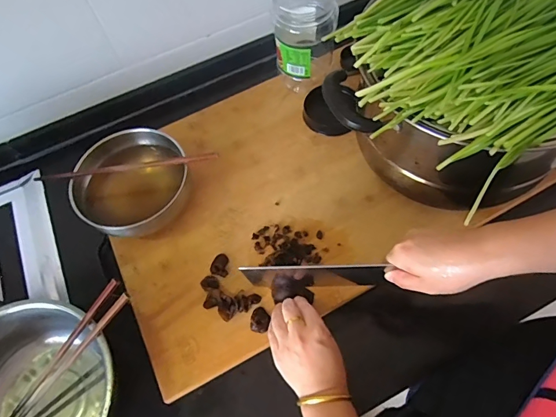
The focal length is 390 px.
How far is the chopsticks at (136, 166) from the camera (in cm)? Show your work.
Edges: (35, 180), (217, 155)
Physical size ≈ 24.3 cm
Size in pixels = √((217 − 35)² + (180 − 155)²) = 184 px
Distance = focal length × physical size ÷ size in pixels = 390 × 24.3 ÷ 184 = 51.5 cm
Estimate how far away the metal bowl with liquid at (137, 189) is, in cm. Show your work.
Edges: (68, 182), (190, 183)
Physical size ≈ 16.8 cm
Size in pixels = √((190 − 68)² + (183 − 182)²) = 122 px
Distance = focal length × physical size ÷ size in pixels = 390 × 16.8 ÷ 122 = 53.7 cm
